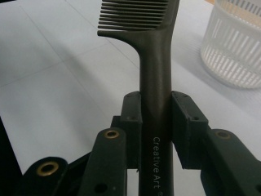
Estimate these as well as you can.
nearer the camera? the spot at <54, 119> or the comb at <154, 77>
the comb at <154, 77>
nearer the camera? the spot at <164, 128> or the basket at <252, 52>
the spot at <164, 128>
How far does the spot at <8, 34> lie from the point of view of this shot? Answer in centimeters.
roughly 33.9 centimeters
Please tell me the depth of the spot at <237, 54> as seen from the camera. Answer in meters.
roughly 0.234 meters
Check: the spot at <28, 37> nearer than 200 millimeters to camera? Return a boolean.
false
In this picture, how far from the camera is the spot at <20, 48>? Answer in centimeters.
roughly 31.6 centimeters
